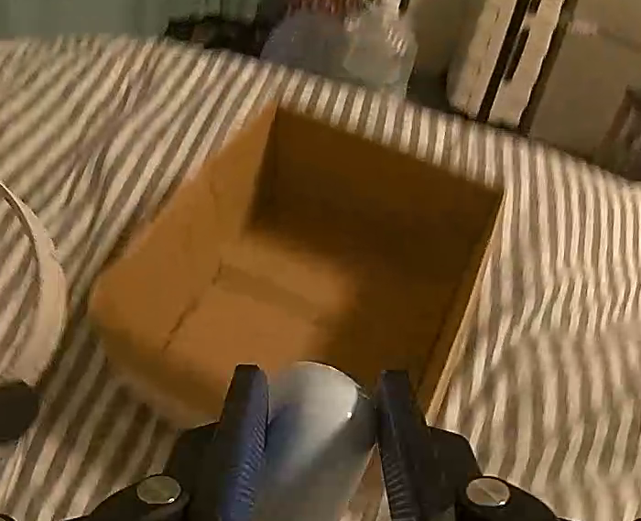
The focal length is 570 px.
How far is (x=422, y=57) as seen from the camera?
7.407ft

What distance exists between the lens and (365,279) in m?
0.441

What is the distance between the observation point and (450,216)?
405 millimetres

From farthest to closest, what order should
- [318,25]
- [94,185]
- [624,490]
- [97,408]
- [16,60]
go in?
[318,25] > [16,60] > [94,185] > [97,408] > [624,490]

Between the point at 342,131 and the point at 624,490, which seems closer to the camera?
the point at 624,490

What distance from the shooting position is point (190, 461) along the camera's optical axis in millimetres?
89

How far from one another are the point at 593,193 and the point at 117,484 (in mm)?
513

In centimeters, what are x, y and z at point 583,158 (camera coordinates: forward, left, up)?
(201.8, -103.1, 38.9)

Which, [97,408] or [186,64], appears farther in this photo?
[186,64]

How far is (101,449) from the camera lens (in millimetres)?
329

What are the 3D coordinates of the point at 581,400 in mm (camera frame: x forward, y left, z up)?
(354, -181, -98)

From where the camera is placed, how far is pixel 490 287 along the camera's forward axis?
0.446 m

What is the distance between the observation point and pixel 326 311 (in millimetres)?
421

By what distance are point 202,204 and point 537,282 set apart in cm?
27.7

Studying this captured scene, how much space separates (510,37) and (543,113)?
1.115 ft

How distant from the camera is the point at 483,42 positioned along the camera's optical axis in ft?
5.819

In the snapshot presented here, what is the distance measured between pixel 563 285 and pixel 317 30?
168.1 cm
